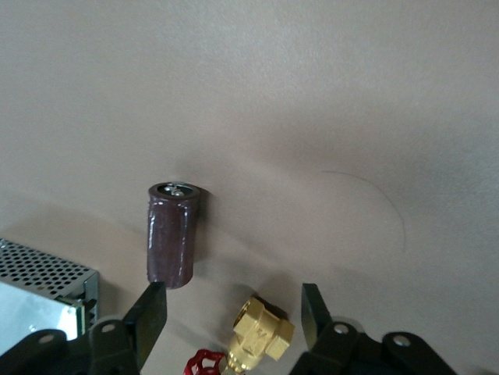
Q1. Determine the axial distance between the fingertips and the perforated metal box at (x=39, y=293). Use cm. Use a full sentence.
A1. For the fingertips to be even with the perforated metal box at (x=39, y=293), the arm must advance 3.7 centimetres.

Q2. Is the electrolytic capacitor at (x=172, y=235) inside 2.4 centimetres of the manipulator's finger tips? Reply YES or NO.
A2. NO

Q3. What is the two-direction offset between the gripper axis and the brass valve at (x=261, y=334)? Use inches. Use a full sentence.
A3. To center the brass valve at (x=261, y=334) on the tool axis, the gripper moves 0.6 inches right and 1.1 inches down.

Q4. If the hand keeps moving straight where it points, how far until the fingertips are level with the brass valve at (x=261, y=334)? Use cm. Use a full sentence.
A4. Counting only the direction the gripper points, the brass valve at (x=261, y=334) is ahead of the jaw tips by 1.8 centimetres.

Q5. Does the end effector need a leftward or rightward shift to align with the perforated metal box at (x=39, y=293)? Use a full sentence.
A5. The perforated metal box at (x=39, y=293) lies to the gripper's left.

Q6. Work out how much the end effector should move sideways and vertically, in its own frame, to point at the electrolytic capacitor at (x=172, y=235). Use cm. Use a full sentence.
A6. The in-plane displacement from the gripper axis to the electrolytic capacitor at (x=172, y=235) amounts to 3.7 centimetres left and 3.4 centimetres up.

